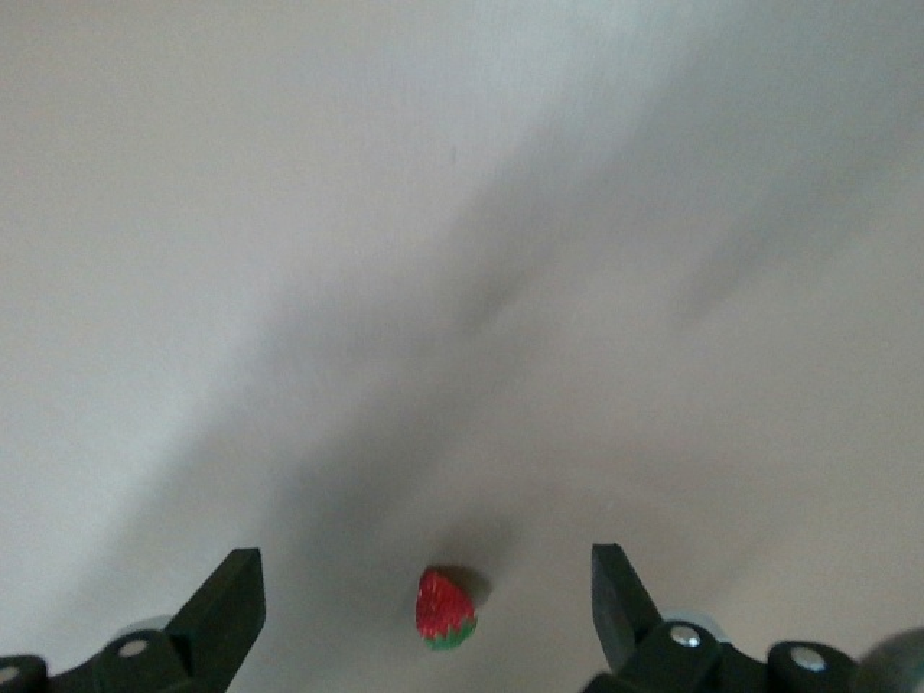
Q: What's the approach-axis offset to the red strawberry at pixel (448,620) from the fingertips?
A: Looks like 11.0 centimetres.
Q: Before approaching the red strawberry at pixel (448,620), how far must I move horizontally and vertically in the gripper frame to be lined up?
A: You'd move 0.3 centimetres right and 9.2 centimetres down.
